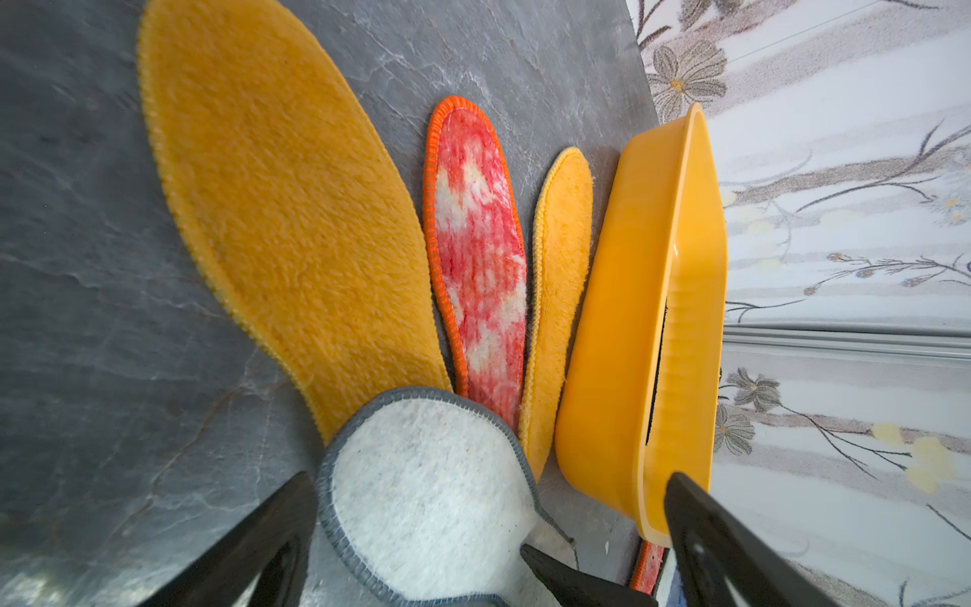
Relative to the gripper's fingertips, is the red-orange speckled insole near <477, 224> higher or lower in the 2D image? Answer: higher
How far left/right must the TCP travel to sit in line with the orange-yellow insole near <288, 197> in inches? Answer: left 2.7 inches
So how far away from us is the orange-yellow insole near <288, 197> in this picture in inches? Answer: roughly 4.5 inches
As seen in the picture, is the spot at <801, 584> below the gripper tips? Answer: yes
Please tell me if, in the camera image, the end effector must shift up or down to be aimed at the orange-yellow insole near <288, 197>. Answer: up
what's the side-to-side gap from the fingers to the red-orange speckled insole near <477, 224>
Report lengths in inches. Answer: left 0.3 inches
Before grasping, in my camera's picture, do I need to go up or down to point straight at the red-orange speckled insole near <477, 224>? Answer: up
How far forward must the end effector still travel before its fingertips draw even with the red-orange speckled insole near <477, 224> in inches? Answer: roughly 4.6 inches
